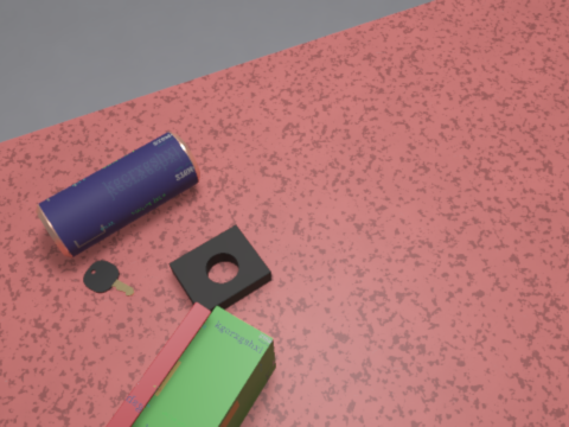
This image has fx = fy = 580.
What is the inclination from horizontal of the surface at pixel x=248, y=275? ~1 deg
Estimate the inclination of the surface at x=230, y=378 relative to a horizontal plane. ~0 deg
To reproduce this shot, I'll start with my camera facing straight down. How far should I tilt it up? ~31 deg
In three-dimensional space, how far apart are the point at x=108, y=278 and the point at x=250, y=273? ~122 millimetres
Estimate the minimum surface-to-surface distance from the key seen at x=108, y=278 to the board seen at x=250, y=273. ~35 millimetres
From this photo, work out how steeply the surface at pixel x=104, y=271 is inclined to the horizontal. ~0 deg
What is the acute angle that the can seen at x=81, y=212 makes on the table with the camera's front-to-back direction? ~55 deg
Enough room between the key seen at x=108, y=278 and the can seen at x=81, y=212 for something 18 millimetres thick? no
